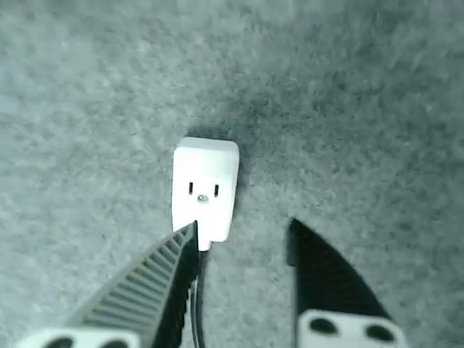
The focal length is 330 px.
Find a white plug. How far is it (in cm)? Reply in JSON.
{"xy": [205, 170], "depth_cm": 15.1}
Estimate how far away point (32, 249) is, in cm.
19.0
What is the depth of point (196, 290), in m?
0.194
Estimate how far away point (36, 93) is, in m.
0.164
